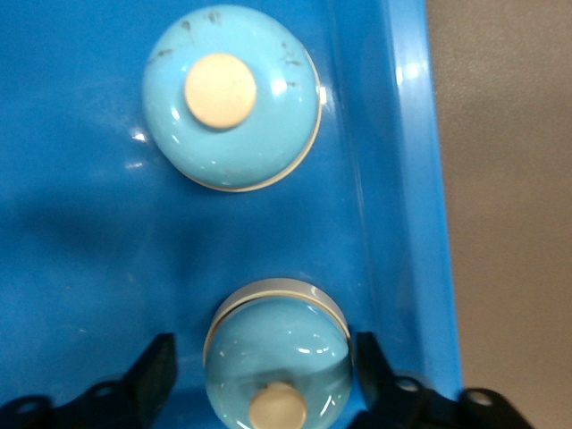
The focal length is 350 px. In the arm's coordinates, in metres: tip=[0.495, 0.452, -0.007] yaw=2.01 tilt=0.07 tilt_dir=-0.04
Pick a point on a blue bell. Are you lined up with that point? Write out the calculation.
Blue bell: at (278, 353)
Where the gripper would land: (265, 341)
Gap right in the picture ≈ 0.009 m
Gap up in the picture ≈ 0.018 m, ignoring height (the point only appears below the landing spot because of the viewpoint)
Picture right, in the arm's axes = (cos(yaw), sin(yaw)) = (cos(2.01), sin(2.01)) = (-0.425, 0.905)
Picture up, in the arm's axes = (-sin(yaw), cos(yaw)) = (-0.905, -0.425)
Move = gap right · picture right + gap up · picture up = 0.009 · (-0.425, 0.905) + 0.018 · (-0.905, -0.425) = (-0.020, 0.000) m
Goal = tip + move = (0.495, 0.452) + (-0.020, 0.000) = (0.475, 0.452) m
Distance to move = √((-0.020)² + 0.000²) = 0.02000 m
Lined up (within 0.02 m)? 0.02000 ≥ 0.02, so no
